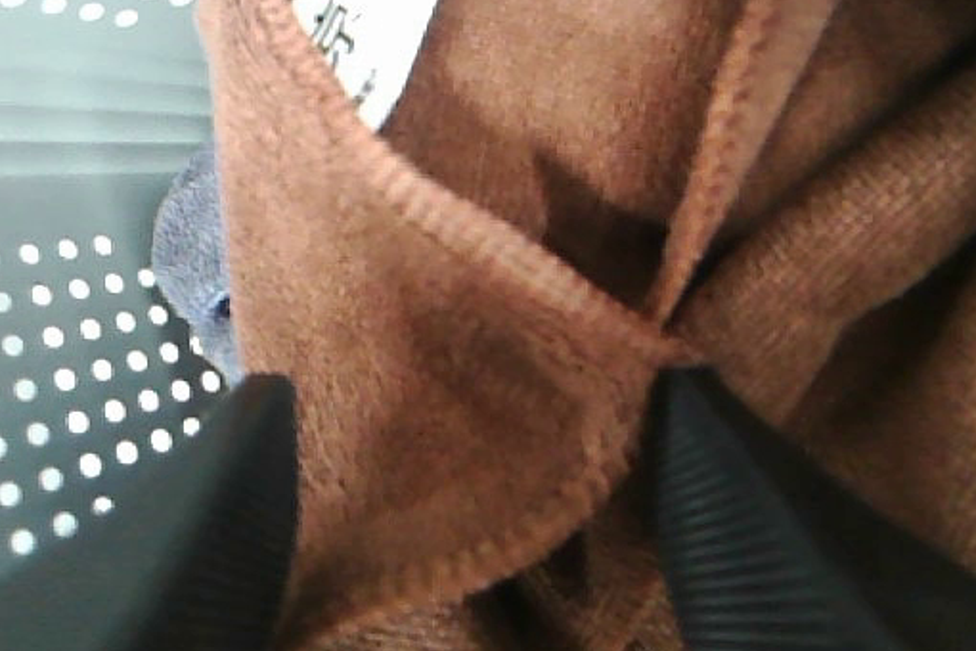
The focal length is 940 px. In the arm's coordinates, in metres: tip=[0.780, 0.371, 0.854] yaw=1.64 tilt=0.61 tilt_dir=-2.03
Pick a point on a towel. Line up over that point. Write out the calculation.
Towel: at (513, 234)
Where the gripper would land: (470, 439)
Gap right in the picture ~ 0.008 m
Gap up in the picture ~ 0.027 m
Picture right, in the arm's axes = (cos(yaw), sin(yaw)) = (cos(1.64), sin(1.64)) = (-0.069, 0.998)
Picture up, in the arm's axes = (-sin(yaw), cos(yaw)) = (-0.998, -0.069)
Move = gap right * picture right + gap up * picture up = 0.008 * (-0.069, 0.998) + 0.027 * (-0.998, -0.069) = (-0.027, 0.006) m
Goal = tip + move = (0.780, 0.371) + (-0.027, 0.006) = (0.753, 0.377) m
Distance to move = sqrt((-0.027)**2 + 0.006**2) = 0.028 m
Lined up to begin with (within 0.02 m)? 0.028 >= 0.02, so no
